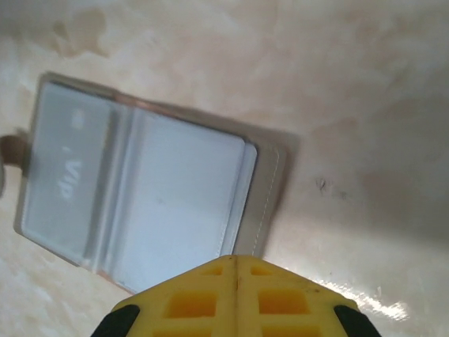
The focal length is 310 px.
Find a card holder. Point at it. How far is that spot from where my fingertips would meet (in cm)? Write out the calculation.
Where the fingertips would meet: pixel (238, 271), depth: about 9.3 cm
Card holder: pixel (140, 190), depth: about 15.9 cm
Ahead = object depth - fingertip depth = 15.9 - 9.3 = 6.6 cm
Right of the fingertips: about -5.0 cm
Down from the fingertips: about -1.7 cm
Distance = sqrt(ahead^2 + right^2 + down^2) = sqrt(6.6^2 + (-5.0)^2 + (-1.7)^2) = 8.5 cm
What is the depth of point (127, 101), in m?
0.164
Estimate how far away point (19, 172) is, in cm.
20.1
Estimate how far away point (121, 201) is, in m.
0.164
